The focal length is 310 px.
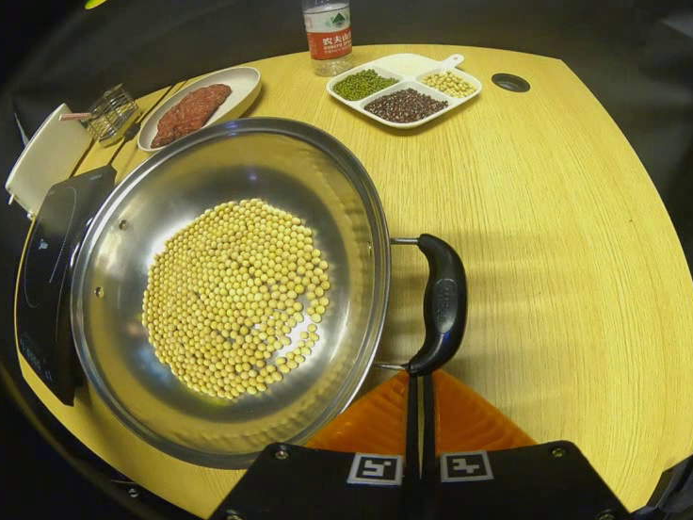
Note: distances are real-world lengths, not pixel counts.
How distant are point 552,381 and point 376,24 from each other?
58.4 centimetres

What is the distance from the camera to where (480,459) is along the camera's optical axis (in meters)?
0.060

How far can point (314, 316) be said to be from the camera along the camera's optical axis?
7.93 inches

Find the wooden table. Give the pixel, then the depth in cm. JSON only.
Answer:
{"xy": [563, 279], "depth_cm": 18.1}

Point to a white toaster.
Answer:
(45, 156)

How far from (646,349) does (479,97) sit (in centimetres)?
35.4

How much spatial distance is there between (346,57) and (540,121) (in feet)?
0.922

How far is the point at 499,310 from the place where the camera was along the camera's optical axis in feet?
0.602

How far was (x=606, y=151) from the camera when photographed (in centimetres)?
22.0

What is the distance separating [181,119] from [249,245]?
28.3 centimetres

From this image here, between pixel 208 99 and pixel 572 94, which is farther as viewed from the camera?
pixel 208 99

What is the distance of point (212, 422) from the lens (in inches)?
6.53

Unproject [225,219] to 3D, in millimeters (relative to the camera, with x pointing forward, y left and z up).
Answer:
(251, 109, 38)

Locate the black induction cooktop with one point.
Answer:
[43, 265]

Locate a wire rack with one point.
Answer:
[111,114]

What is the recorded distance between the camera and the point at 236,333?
206 millimetres

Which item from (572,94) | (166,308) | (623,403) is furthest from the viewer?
(572,94)

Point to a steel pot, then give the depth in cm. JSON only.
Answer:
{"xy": [252, 156], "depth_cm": 23.5}

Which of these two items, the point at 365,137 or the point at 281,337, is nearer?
the point at 281,337

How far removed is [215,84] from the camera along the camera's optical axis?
36.7 cm

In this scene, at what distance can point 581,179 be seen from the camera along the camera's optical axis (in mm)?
212

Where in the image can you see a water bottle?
(326, 20)

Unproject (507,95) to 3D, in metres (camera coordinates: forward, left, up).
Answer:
(0.283, -0.188, 0.236)
